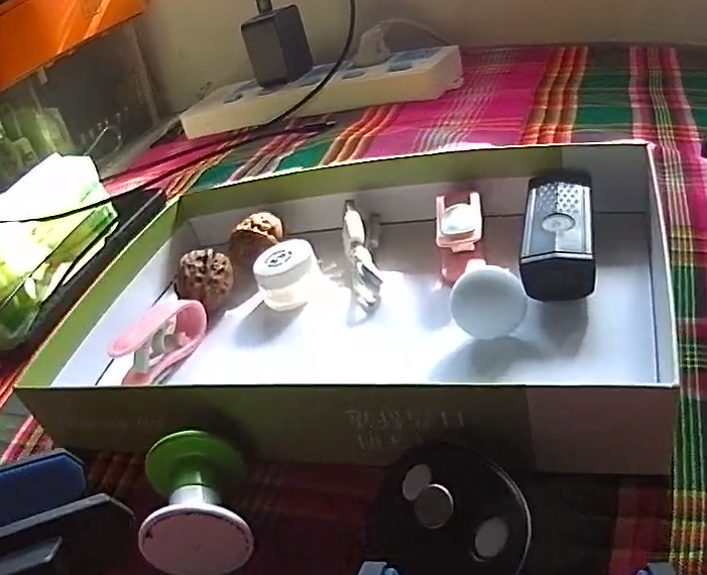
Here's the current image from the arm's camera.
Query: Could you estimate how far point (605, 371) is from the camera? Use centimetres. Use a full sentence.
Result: Measured from the camera, point (605, 371) is 18.7 cm away.
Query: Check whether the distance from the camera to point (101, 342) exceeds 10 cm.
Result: yes
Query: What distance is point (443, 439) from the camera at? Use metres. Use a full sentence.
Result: Point (443, 439) is at a depth of 0.165 m.
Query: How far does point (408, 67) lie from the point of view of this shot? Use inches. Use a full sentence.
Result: Measured from the camera, point (408, 67) is 18.5 in away.
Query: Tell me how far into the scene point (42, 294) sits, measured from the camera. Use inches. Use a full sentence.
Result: Point (42, 294) is at a depth of 17.1 in.
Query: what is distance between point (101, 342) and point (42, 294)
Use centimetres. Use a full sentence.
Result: Point (101, 342) and point (42, 294) are 19.6 cm apart.
